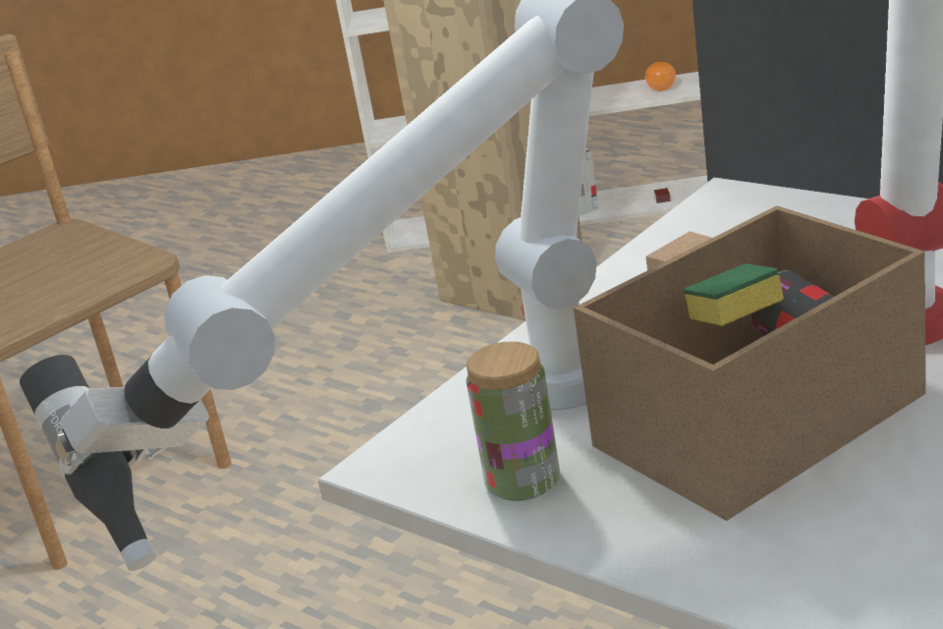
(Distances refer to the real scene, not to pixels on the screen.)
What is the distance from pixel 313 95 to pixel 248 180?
1.098 ft

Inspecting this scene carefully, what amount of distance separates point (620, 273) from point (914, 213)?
44.4cm

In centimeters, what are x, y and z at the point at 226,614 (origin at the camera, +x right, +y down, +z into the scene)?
(-41.6, 51.0, 236.2)

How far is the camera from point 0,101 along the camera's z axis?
105.50 inches

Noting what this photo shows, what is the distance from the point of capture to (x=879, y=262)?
1.457 metres

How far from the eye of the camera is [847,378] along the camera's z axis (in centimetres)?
139.6

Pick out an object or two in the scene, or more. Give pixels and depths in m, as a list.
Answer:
- bottle [98,472]: 1.356 m

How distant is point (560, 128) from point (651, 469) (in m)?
0.367

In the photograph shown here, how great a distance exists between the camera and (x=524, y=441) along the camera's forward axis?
139.2cm

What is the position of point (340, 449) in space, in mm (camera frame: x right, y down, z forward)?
(-261, 269, 2771)

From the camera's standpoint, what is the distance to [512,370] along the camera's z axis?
1.369m

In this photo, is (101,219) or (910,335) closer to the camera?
(910,335)

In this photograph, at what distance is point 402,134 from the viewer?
4.479 feet

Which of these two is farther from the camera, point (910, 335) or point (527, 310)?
point (527, 310)

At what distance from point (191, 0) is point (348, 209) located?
3.022 m

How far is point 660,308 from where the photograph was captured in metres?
1.487

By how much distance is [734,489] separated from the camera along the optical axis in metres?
1.340

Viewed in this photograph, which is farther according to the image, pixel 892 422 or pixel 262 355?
pixel 892 422
